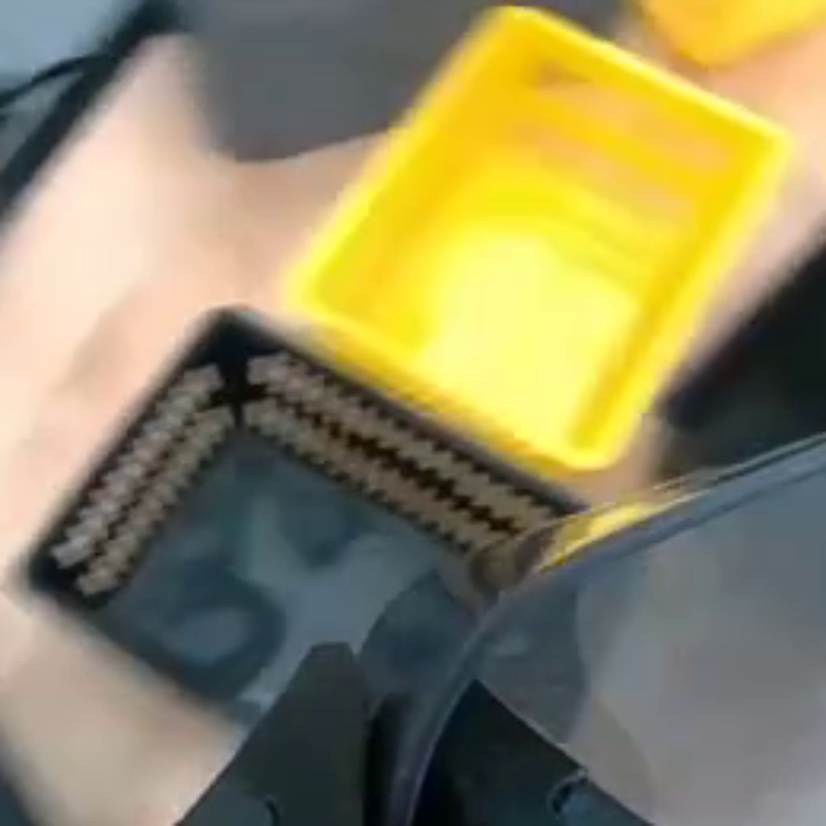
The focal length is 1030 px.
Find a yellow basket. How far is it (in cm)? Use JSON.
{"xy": [522, 252], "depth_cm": 39.8}
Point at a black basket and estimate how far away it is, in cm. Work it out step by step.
Position in the image: (281, 497)
Edges: (197, 693), (387, 400)
Size in the image = √((387 - 197)² + (693 - 400)²) = 349 px
Actual size ≈ 11.3 cm
Depth = focal length · actual size / size in the image = 1030 · 11.3 / 349 = 33.3 cm
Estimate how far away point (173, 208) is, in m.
0.405
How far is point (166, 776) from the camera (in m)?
0.328
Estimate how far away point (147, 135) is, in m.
0.417
